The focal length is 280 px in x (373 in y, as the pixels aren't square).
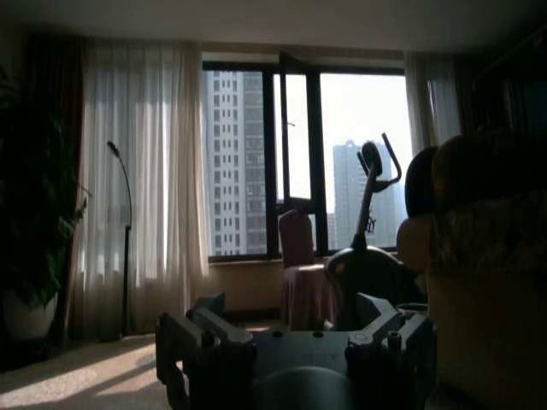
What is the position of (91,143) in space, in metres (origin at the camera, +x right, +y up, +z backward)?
(-1.975, 0.525, -2.958)

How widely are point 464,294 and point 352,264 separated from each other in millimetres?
1152

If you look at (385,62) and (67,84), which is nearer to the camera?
(67,84)

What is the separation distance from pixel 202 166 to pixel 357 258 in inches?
71.90

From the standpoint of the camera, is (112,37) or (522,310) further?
(112,37)

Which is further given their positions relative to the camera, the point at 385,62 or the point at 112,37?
the point at 385,62

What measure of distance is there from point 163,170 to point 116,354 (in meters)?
1.433

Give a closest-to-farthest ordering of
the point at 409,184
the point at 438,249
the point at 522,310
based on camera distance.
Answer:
1. the point at 522,310
2. the point at 438,249
3. the point at 409,184

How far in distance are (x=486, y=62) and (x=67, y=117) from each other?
490.0 cm

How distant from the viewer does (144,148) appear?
3.016 meters

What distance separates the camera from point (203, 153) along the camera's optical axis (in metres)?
3.197

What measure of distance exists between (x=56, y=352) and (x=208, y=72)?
263.2 cm

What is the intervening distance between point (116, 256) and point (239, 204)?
1357mm

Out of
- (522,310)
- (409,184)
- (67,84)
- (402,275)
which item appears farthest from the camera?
(67,84)

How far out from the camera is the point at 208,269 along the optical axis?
9.811 ft

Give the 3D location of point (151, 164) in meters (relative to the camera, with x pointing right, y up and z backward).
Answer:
(-1.357, 0.359, -3.012)

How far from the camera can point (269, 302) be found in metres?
3.063

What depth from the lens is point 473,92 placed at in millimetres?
3418

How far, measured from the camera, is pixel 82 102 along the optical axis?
289.4 cm

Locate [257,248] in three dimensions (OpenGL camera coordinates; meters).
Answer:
(-0.228, -0.349, -3.291)

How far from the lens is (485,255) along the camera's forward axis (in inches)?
37.57

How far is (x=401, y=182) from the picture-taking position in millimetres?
3473

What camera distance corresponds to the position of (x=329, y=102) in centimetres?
358.0
